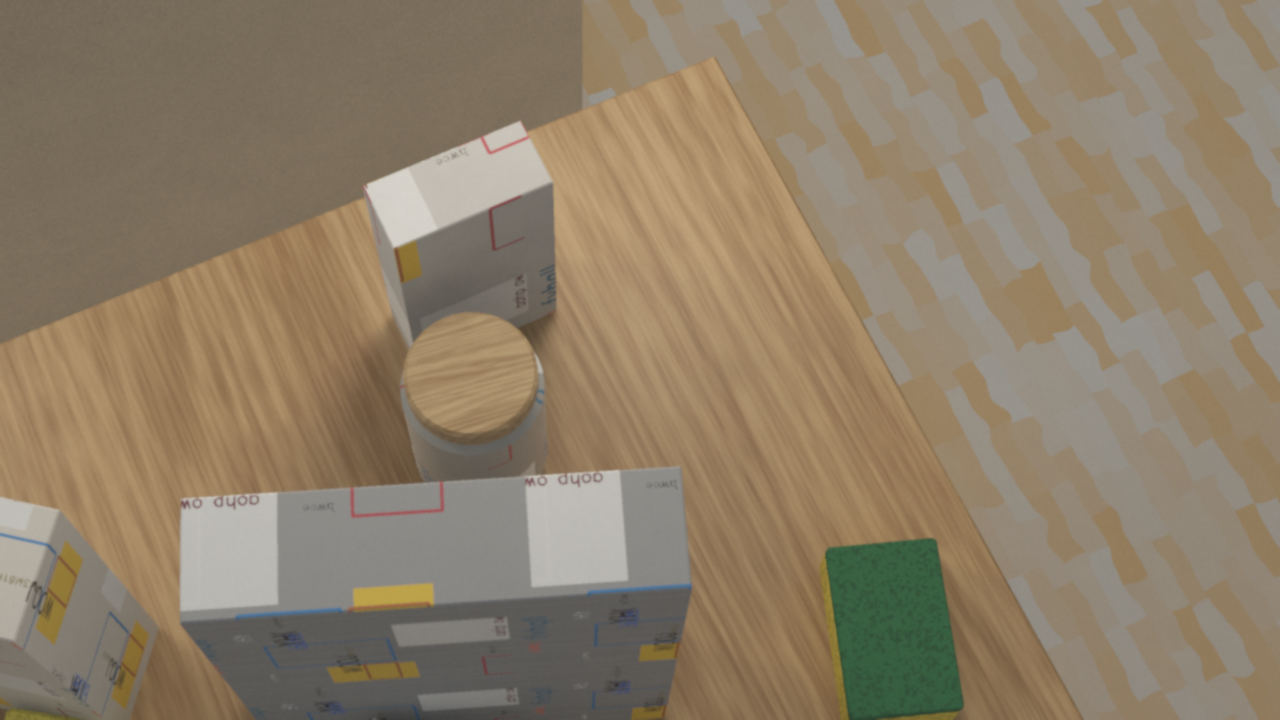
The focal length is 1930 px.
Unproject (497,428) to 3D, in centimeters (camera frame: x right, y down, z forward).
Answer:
(-7.1, 3.4, 95.6)

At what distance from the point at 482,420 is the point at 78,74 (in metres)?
0.488

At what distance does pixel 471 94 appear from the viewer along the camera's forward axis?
1.538m

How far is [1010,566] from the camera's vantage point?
5.582 feet

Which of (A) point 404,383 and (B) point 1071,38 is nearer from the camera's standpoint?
(A) point 404,383

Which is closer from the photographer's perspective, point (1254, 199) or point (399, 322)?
point (399, 322)

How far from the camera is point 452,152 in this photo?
3.164 feet

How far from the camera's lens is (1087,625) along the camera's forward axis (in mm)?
1684

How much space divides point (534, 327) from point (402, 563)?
0.347m

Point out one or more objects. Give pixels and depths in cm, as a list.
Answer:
- sponge [890,631]: 101.6 cm

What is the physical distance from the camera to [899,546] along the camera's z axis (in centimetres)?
103.3

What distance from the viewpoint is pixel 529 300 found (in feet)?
3.543

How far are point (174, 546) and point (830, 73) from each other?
1.009 meters

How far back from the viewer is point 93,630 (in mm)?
923

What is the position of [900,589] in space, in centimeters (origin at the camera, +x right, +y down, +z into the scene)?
(13.8, 12.2, 102.4)

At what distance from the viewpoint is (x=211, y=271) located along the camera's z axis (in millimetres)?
1116

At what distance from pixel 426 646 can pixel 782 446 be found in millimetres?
314

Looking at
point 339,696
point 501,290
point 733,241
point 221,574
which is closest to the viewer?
point 221,574
